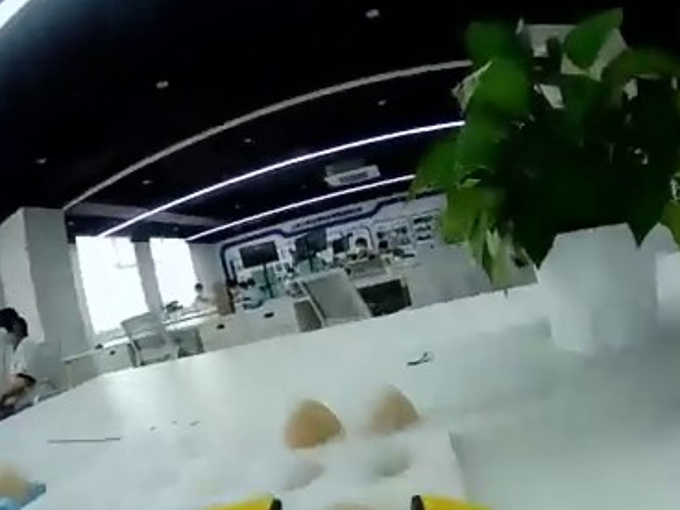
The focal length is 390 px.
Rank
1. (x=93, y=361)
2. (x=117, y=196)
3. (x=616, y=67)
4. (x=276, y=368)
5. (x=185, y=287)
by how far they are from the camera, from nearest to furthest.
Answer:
(x=616, y=67) → (x=276, y=368) → (x=93, y=361) → (x=117, y=196) → (x=185, y=287)

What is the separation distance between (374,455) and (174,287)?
18.460ft

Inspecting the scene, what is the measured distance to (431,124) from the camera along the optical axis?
4.640 m

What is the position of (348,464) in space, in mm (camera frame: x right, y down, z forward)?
(4, 114, 190)

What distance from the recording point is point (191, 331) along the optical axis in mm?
2910

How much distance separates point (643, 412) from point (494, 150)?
0.227m

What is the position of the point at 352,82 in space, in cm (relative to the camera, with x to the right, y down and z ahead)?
(10.6, -167.5, 349.3)

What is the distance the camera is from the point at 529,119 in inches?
10.83

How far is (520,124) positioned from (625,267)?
0.543ft

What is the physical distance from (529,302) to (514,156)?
0.457 meters

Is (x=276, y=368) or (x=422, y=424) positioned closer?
(x=422, y=424)

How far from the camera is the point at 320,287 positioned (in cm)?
220.6

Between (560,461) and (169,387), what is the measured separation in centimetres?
69.3

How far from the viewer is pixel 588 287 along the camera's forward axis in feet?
1.008

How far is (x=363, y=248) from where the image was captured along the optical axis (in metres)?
5.146

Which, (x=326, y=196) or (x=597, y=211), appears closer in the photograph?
(x=597, y=211)

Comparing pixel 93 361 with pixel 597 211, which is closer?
pixel 597 211

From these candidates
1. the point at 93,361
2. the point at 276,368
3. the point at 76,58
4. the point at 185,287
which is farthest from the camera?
the point at 185,287

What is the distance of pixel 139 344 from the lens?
2.845m

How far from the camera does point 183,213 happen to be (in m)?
5.336

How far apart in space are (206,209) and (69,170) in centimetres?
232.7

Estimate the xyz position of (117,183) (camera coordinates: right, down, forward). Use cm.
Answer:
(-265.5, -95.0, 410.3)

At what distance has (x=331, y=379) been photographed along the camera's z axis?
0.485m
